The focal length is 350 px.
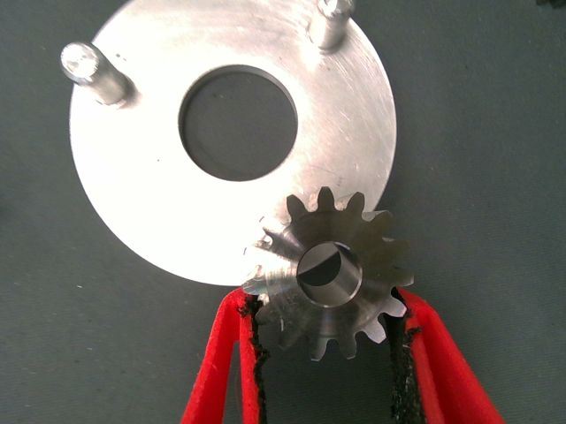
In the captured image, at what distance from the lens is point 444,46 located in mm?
159

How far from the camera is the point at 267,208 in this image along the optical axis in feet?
0.464

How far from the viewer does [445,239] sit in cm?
15.8

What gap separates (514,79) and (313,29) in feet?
0.341

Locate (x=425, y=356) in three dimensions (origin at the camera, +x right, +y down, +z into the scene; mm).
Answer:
(29, 29, 71)

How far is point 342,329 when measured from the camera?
0.079 metres

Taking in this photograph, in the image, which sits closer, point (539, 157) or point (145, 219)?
point (145, 219)

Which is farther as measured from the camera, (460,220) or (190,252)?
(460,220)

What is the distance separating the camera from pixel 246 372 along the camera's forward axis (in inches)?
2.70

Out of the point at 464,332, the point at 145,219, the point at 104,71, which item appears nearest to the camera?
the point at 104,71

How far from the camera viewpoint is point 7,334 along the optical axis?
137 millimetres

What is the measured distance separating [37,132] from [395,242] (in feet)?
0.488

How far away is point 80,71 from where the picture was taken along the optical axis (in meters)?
0.111

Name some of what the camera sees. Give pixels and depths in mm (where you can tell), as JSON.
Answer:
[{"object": "round silver plate", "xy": [133, 177], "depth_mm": 136}, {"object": "planetary gear", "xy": [332, 278]}]

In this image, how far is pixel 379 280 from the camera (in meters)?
0.081

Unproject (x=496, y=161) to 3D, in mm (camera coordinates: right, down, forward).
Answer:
(99, -26, 162)

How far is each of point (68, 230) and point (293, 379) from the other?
113 mm

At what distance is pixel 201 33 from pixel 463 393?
0.493 feet
